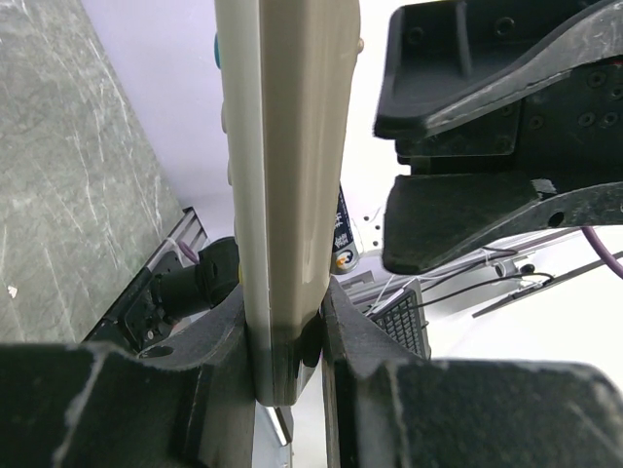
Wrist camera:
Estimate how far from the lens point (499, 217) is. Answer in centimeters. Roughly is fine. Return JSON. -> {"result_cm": 13}
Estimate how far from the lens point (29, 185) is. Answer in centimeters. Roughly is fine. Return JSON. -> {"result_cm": 35}
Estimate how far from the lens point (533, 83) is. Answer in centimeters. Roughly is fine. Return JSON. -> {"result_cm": 11}
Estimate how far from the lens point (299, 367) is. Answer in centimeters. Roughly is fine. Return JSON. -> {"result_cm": 11}
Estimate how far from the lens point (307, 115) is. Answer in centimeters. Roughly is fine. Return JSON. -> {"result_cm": 7}
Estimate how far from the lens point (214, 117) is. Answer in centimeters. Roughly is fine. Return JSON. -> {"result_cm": 70}
